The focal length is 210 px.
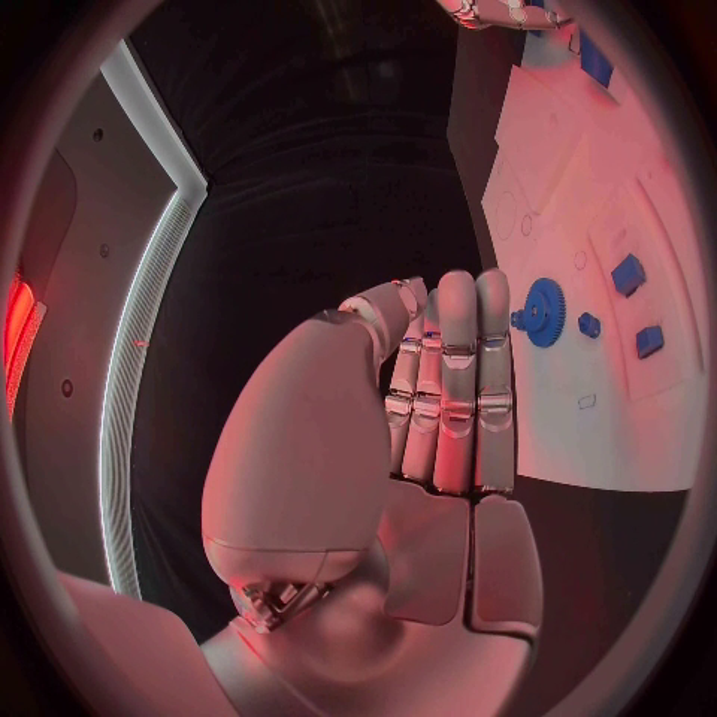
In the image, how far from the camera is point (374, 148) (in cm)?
83.7

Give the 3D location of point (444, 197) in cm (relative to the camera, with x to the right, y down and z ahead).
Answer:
(34.0, -53.0, 69.1)

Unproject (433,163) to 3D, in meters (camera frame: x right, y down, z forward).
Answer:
(0.336, -0.729, 0.738)

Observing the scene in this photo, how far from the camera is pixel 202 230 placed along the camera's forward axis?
3.920 feet

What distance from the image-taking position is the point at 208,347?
0.860 m

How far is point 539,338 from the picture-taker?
0.168 m

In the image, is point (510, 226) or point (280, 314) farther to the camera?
point (280, 314)

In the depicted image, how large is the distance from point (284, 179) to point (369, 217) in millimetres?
664

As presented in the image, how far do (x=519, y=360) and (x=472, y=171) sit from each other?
354 millimetres

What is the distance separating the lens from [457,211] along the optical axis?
0.666 meters

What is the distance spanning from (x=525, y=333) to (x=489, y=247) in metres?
0.169

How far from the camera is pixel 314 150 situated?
37.72 inches

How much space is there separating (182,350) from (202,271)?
0.433 metres

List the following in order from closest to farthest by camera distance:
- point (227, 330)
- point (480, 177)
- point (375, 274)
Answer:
1. point (480, 177)
2. point (375, 274)
3. point (227, 330)

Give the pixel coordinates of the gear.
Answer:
(542, 312)

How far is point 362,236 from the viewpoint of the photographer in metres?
0.718

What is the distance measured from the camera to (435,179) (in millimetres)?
718

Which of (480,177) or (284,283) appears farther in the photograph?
(284,283)
